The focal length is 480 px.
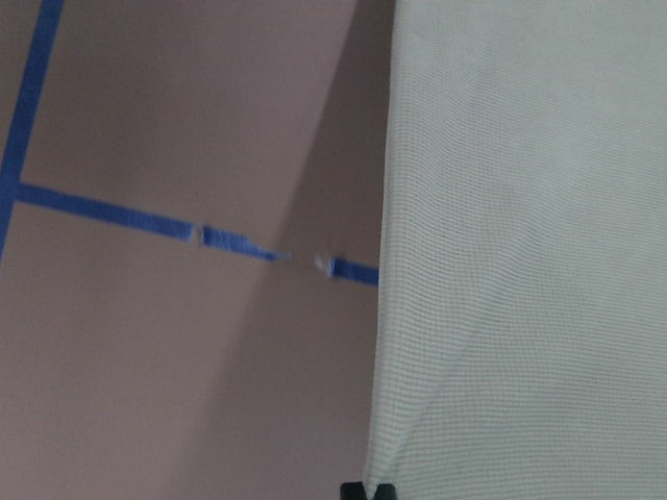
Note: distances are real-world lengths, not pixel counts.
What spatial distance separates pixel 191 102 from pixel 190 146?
0.88 inches

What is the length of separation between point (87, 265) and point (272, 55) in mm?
145

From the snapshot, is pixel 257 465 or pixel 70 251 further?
pixel 257 465

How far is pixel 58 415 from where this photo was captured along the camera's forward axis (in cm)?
25.2

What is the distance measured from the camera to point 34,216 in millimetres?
242

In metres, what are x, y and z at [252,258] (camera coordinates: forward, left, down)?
(0.260, 0.044, 0.003)

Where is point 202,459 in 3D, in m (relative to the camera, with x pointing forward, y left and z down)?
(0.265, 0.072, 0.113)

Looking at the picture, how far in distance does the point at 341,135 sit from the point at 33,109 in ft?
0.507

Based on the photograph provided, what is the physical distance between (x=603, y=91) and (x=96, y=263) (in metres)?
0.291

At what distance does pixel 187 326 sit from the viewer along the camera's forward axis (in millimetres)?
258

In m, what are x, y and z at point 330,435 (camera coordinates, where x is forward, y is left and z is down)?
(0.274, 0.002, 0.104)

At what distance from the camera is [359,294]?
0.269 metres

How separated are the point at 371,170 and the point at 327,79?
0.175 feet

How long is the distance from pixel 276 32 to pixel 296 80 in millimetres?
26

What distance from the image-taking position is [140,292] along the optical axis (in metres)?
0.253

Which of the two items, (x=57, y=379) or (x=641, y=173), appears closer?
(x=57, y=379)

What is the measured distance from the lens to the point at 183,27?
247 millimetres

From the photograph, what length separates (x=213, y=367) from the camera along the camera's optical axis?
261mm

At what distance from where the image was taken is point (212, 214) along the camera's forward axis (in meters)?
0.256

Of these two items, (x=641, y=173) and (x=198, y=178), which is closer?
(x=198, y=178)

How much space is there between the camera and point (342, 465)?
0.277m
